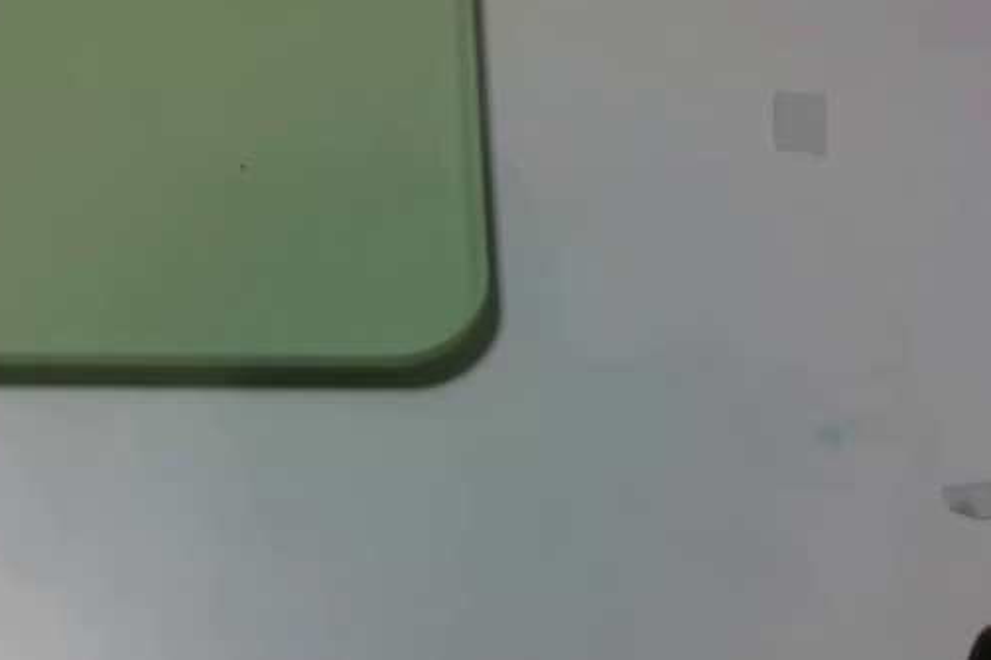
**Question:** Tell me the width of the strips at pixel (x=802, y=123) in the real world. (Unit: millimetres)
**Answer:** 20

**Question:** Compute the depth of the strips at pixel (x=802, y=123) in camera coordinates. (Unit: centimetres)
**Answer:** 46.8

